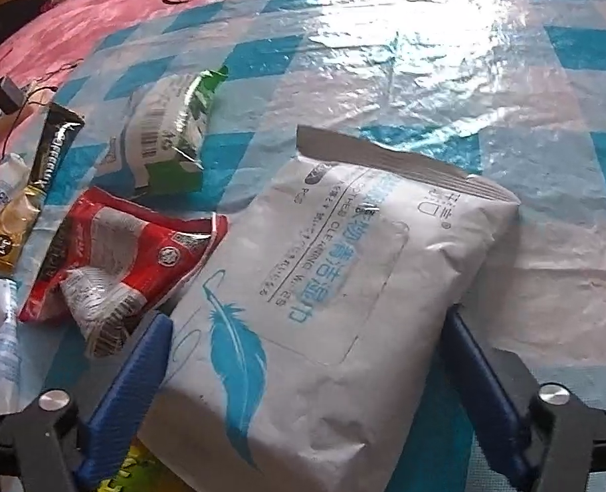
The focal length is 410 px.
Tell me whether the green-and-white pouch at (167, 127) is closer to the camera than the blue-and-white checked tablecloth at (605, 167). no
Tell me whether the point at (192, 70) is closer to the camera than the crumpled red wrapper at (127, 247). no
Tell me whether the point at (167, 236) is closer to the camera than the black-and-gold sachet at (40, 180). yes
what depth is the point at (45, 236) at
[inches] The point at (45, 236) sits about 8.3 inches away.
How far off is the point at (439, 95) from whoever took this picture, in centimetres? Looks like 19.2 centimetres.
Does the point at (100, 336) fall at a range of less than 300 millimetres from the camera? yes
